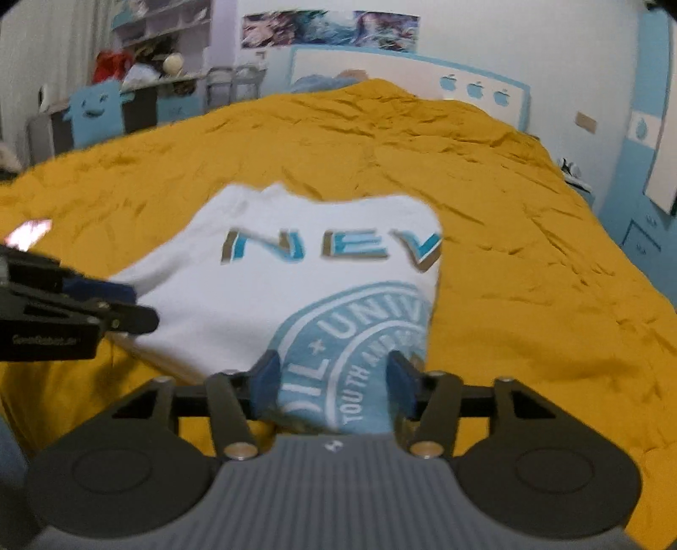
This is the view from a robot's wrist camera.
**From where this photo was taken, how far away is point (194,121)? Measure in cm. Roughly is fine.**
100 cm

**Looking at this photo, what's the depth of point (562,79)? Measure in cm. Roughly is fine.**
128 cm

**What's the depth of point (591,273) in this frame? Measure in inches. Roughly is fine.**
15 in

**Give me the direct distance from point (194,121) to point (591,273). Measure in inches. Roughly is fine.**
50 in

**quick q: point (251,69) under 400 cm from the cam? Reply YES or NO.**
YES

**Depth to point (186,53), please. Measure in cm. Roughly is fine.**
185 cm

